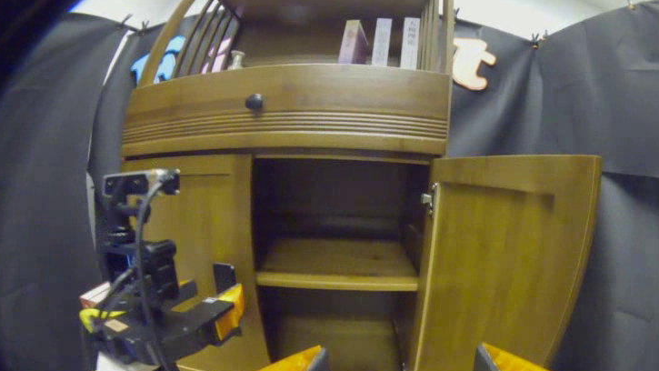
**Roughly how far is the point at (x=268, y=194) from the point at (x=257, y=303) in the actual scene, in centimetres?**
39.1 centimetres.

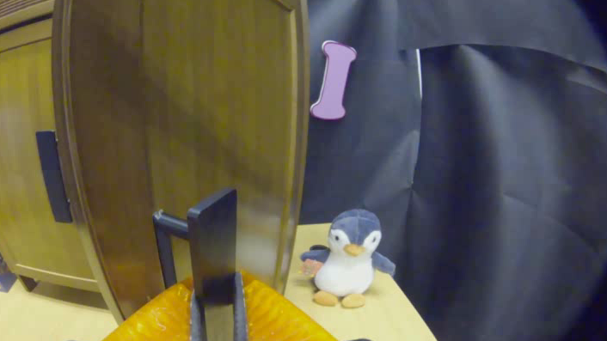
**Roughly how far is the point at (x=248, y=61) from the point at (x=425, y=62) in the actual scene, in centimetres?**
86.7 centimetres.

